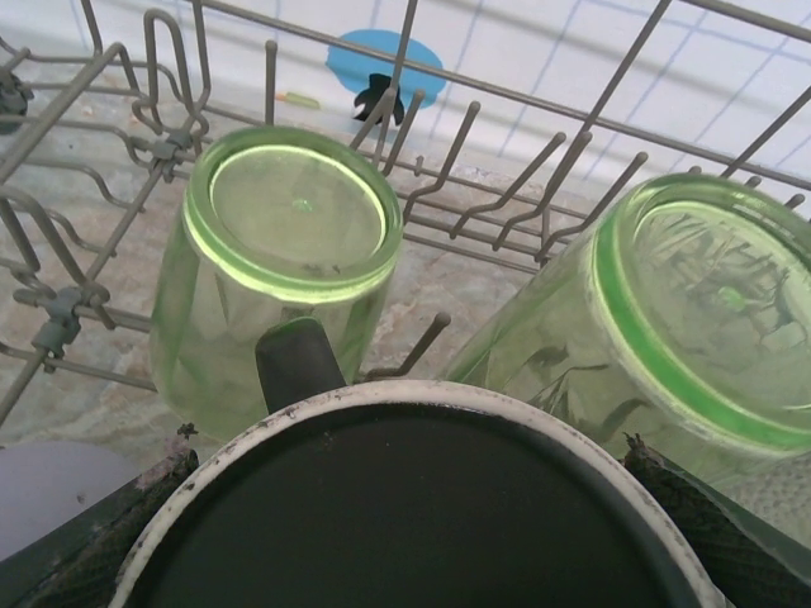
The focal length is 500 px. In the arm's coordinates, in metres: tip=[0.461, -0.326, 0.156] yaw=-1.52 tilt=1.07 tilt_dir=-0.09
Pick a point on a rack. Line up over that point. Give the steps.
Rack: at (491, 233)
Going straight down, the gripper lands at: (410, 477)
Offset right in the image: about 0.094 m
Offset up in the image: about 0.201 m
Image right, in the arm's axes = (cos(yaw), sin(yaw)) = (cos(-1.52), sin(-1.52)) = (0.051, -0.999)
Image up, in the arm's axes = (-sin(yaw), cos(yaw)) = (0.999, 0.051)
Move = offset right * image right + offset up * image up = 0.094 * (0.051, -0.999) + 0.201 * (0.999, 0.051) = (0.206, -0.084) m
New position = tip + move = (0.461, -0.326) + (0.206, -0.084) = (0.667, -0.410) m
Distance to move = sqrt(0.206^2 + (-0.084)^2) = 0.222 m
Lined up already (within 0.02 m)? 0.222 >= 0.02, so no
